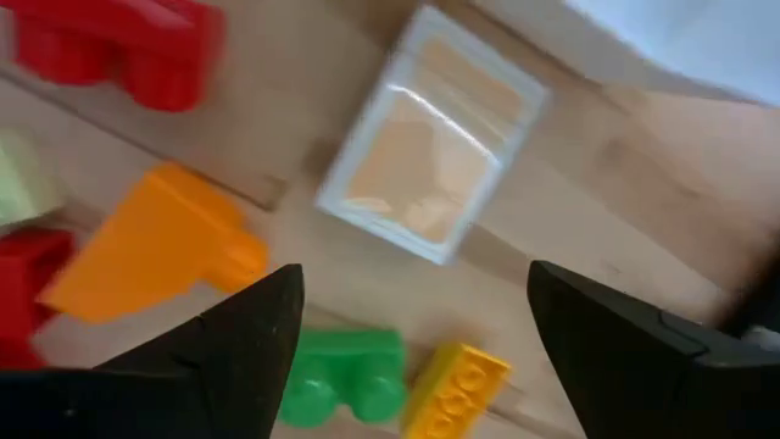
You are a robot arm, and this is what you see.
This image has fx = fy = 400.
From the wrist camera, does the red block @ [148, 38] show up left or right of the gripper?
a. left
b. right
a
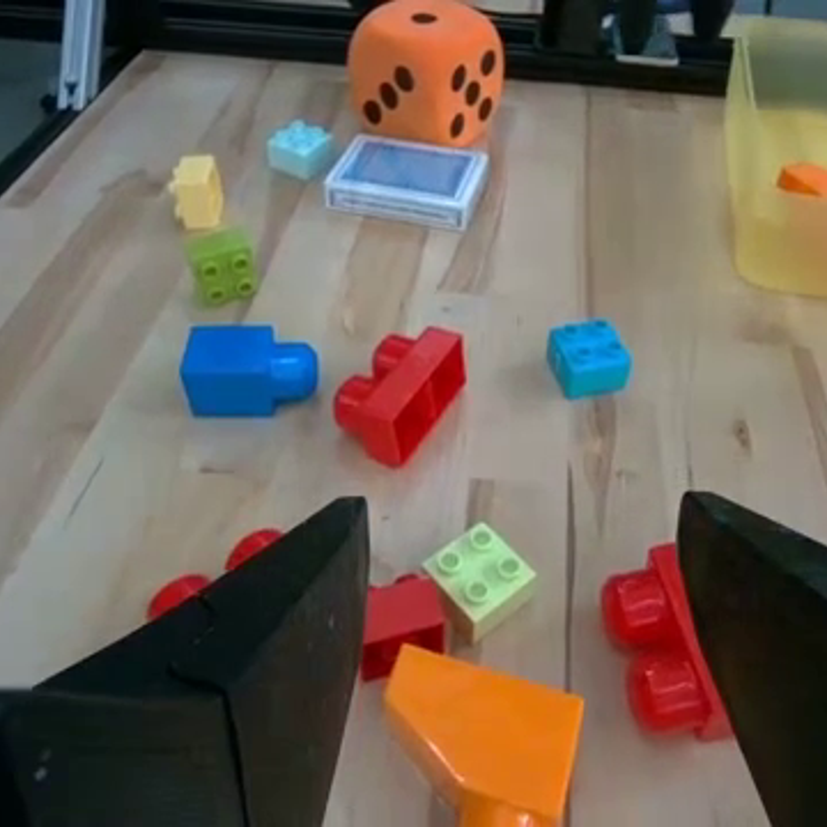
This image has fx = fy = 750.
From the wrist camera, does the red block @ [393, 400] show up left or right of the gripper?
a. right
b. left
b
